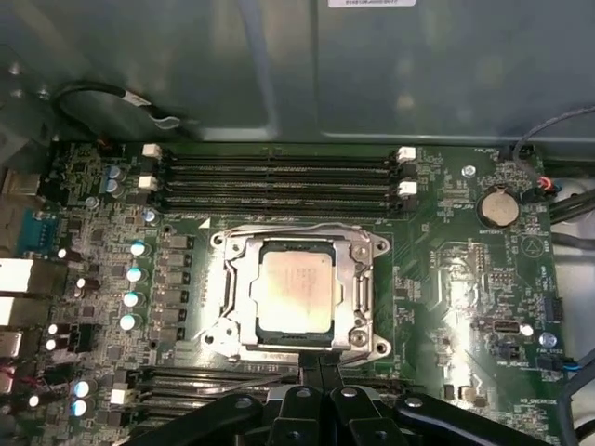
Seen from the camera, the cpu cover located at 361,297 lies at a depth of 19.9cm.
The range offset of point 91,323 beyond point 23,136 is 2.7cm.
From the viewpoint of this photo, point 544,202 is 21.1cm away.
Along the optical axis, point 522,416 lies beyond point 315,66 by 2.5cm.
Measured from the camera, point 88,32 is 15.0cm away.
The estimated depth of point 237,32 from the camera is 14.5cm.
